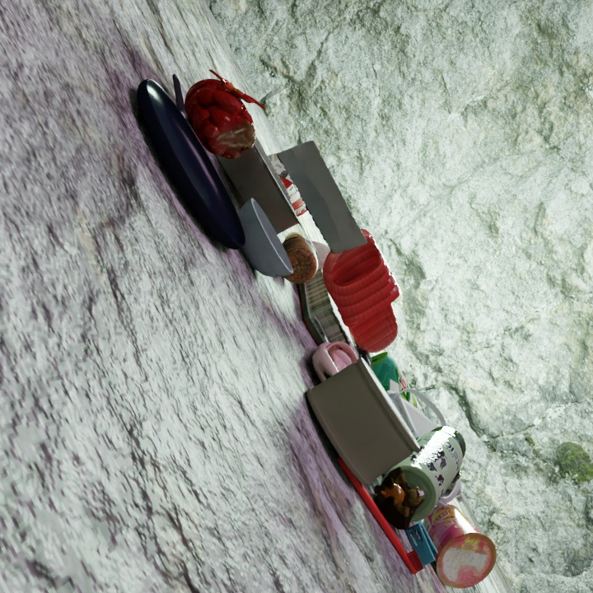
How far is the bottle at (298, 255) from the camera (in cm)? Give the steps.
Endpoints: (296, 232), (302, 283)
True size ≈ 8.2 cm
Size in the image = √((302 − 296)² + (283 − 232)²) = 51 px
Focal length ≈ 760 px
Depth = focal length × true size ÷ size in the image = 760 × 8.2 ÷ 51 = 122.2 cm
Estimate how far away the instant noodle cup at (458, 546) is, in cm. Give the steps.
Endpoints: (453, 505), (453, 587)
True size ≈ 13.0 cm
Size in the image = 587 − 505 = 82 px
Depth = focal length × true size ÷ size in the image = 760 × 13.0 ÷ 82 = 120.5 cm
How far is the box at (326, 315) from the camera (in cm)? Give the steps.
Endpoints: (319, 271), (354, 347)
True size ≈ 13.6 cm
Size in the image = √((354 − 319)² + (347 − 271)²) = 84 px
Depth = focal length × true size ÷ size in the image = 760 × 13.6 ÷ 84 = 123.0 cm
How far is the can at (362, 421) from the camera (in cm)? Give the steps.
Endpoints: (332, 375), (391, 468)
True size ≈ 12.4 cm
Size in the image = √((391 − 332)² + (468 − 375)²) = 110 px
Depth = focal length × true size ÷ size in the image = 760 × 12.4 ÷ 110 = 85.7 cm
